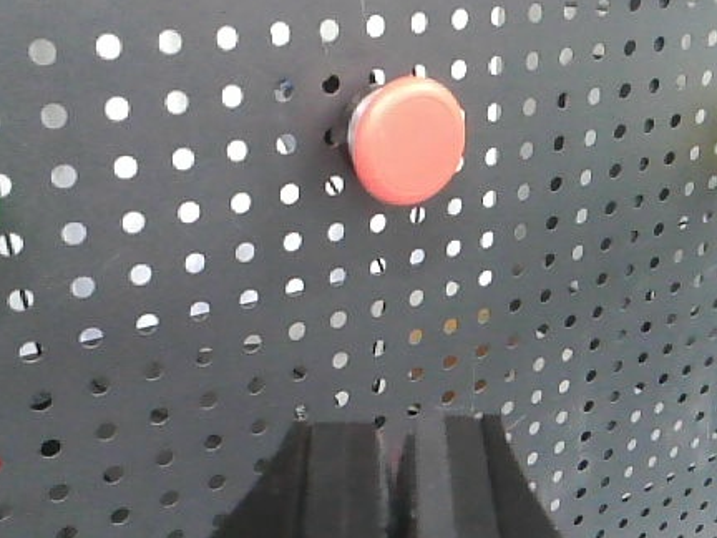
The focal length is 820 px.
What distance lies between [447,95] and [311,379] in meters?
0.110

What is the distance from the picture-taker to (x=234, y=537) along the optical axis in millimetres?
83

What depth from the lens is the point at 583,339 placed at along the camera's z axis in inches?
13.87

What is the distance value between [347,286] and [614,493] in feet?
0.693

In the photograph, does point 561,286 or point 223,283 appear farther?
point 561,286

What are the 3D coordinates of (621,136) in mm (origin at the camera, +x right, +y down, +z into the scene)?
(105, -53, 324)

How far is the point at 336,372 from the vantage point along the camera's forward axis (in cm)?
29.1

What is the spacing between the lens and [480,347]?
0.326 metres

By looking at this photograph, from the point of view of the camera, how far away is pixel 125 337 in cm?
24.8

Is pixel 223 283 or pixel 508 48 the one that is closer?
pixel 223 283

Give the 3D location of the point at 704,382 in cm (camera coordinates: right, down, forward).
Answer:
(17.6, 5.8, 41.3)

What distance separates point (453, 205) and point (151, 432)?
129 mm

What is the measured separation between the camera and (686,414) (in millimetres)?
415

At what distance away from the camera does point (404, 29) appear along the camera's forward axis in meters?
0.259

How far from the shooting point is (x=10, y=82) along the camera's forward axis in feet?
0.693

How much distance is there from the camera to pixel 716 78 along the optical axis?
336 mm

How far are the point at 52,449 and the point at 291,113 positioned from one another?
12.5 cm

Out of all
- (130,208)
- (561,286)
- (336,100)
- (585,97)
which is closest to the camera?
(130,208)

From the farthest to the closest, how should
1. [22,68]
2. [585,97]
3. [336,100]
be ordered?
[585,97] > [336,100] > [22,68]

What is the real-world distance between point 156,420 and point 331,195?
0.299 feet

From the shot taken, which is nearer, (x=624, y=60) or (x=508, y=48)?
(x=508, y=48)

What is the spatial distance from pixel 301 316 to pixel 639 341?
17.8 centimetres

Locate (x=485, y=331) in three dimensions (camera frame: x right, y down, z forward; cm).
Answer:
(5.0, 2.5, 32.1)
